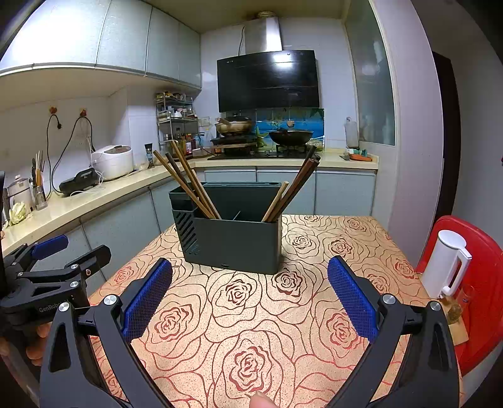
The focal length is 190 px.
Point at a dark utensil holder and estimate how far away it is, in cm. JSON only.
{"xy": [240, 243], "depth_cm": 34.8}
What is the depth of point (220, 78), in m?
1.420
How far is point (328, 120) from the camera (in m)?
1.430
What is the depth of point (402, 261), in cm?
32.7
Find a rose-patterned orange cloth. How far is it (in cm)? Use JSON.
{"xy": [226, 335], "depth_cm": 23.2}
